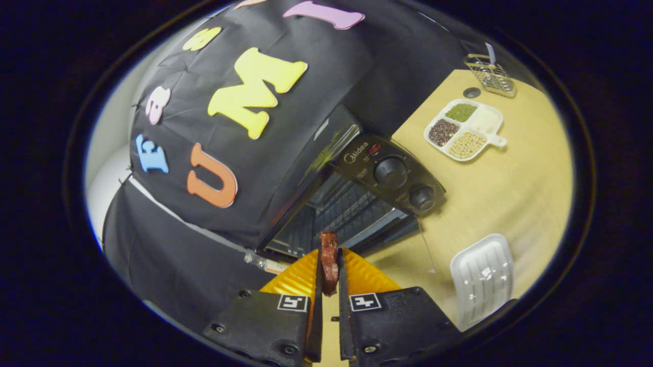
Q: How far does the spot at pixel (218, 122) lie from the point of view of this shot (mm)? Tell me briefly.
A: 492 mm.
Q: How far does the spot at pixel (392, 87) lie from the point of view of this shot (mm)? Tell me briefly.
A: 433 mm.
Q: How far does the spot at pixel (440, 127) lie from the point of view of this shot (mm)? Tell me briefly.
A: 296 mm.
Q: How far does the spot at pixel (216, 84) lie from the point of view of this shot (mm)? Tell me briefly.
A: 393 mm.
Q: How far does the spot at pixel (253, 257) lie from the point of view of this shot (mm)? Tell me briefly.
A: 497 mm.
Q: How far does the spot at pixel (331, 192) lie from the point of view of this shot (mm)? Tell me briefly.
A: 479 mm.
